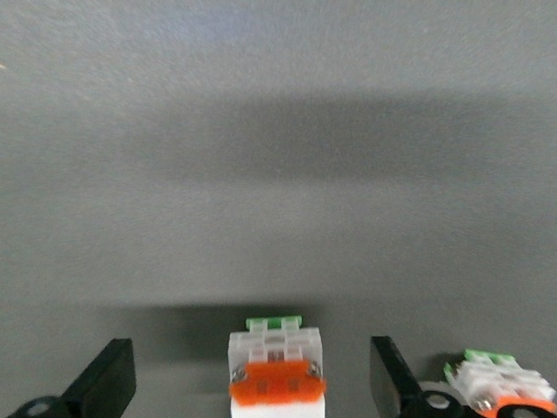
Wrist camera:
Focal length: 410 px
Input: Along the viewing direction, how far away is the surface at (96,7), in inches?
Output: 5.2 inches
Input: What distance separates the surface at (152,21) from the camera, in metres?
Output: 0.135 metres
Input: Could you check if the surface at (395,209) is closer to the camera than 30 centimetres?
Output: Yes
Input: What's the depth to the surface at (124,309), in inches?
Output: 6.7 inches
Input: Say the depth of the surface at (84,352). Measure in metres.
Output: 0.177 metres
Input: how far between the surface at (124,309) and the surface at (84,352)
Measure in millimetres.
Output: 30 millimetres
